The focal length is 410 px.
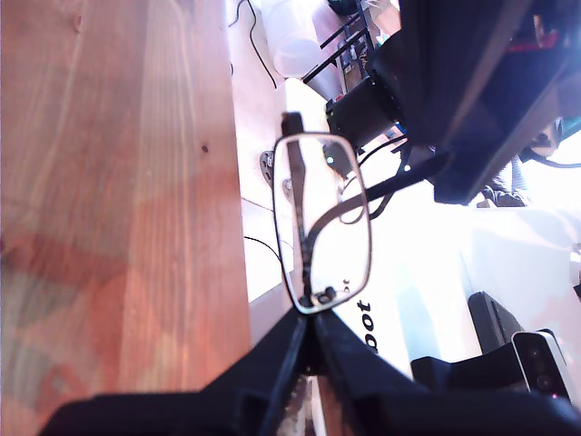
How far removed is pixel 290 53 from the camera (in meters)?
2.253

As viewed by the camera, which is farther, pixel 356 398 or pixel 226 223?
pixel 226 223

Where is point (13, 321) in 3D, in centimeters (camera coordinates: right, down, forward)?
(-12.3, 4.2, 17.8)

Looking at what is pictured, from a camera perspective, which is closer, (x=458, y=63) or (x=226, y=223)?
(x=458, y=63)

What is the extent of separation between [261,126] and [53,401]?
1793 millimetres

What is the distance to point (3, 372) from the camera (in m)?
0.168

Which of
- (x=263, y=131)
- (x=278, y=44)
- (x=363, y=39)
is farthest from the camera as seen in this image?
(x=363, y=39)

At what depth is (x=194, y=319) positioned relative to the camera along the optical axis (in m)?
0.244

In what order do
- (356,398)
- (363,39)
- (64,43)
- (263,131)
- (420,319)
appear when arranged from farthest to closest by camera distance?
1. (363,39)
2. (263,131)
3. (420,319)
4. (64,43)
5. (356,398)

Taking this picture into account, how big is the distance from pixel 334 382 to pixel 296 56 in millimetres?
2380

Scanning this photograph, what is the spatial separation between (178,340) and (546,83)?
20.8 cm

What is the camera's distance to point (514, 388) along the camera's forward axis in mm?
311

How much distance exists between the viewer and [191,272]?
0.256 meters

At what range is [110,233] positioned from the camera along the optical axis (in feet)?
0.749

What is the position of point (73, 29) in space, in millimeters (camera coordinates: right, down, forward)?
(-148, -128, 273)

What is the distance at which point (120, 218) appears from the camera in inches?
9.34

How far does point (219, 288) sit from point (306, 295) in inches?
6.50

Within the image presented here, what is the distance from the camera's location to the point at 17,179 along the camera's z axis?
0.205 meters

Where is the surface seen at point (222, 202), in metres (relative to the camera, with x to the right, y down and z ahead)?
(-0.055, -0.016, 0.304)

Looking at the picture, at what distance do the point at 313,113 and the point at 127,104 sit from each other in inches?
8.73

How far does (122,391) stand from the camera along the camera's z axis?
198 millimetres

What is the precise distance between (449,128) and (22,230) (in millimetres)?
195

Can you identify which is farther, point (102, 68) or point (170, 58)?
point (170, 58)
